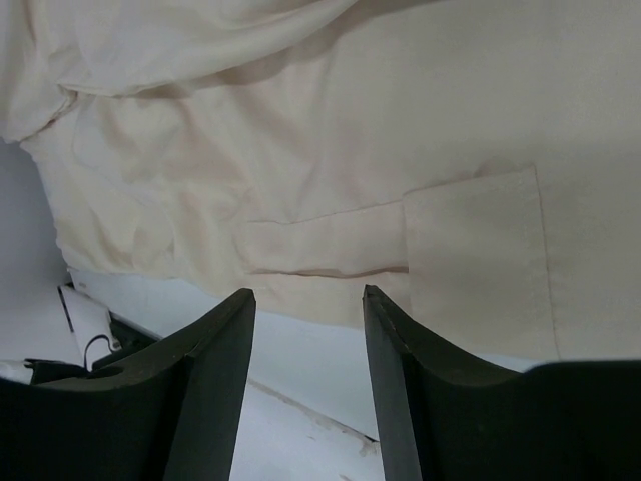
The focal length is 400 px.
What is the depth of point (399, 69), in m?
0.20
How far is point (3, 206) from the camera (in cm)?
64.3
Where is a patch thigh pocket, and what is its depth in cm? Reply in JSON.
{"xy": [476, 261], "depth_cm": 20.6}
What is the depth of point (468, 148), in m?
0.19
